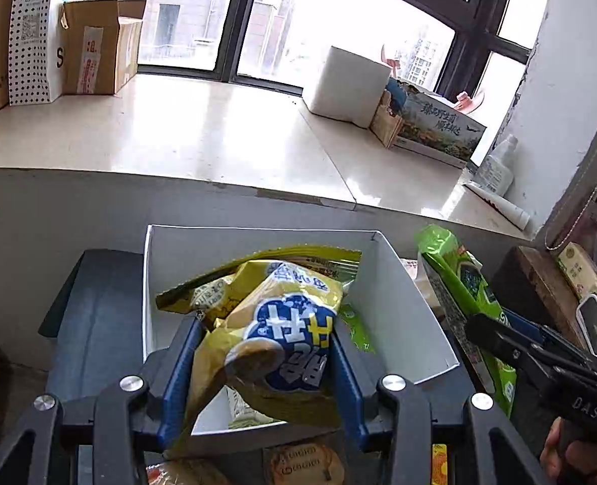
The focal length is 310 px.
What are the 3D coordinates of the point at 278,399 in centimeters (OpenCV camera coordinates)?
(-0.6, 5.6, 10.1)

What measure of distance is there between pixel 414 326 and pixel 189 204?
314 millimetres

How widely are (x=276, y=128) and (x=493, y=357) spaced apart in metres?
0.524

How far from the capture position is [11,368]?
0.588 metres

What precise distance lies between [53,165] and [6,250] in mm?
201

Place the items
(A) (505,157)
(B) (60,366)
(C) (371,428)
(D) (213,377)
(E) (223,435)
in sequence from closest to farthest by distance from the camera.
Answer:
(C) (371,428)
(D) (213,377)
(E) (223,435)
(B) (60,366)
(A) (505,157)

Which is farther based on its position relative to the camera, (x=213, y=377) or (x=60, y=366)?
(x=60, y=366)

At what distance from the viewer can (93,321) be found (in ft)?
0.991

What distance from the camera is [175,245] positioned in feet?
1.022

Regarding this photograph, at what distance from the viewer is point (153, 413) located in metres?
0.063

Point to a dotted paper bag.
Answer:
[38,11]

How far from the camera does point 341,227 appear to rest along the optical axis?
451 millimetres

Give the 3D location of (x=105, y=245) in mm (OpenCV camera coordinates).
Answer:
(-275, 4, 381)

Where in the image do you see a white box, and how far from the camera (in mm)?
(415, 313), 340 mm

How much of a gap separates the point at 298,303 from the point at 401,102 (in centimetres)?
70.2

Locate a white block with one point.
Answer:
(345,84)

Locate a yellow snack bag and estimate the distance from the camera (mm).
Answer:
[269,338], 93 mm

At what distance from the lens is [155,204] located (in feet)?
1.178

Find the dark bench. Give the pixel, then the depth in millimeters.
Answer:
(98, 328), 298 millimeters

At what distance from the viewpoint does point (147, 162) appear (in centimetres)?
35.1

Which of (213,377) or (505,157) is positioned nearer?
(213,377)

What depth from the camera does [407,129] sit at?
2.298ft

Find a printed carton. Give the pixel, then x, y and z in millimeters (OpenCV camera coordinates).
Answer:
(435, 122), at (358, -304, 697)
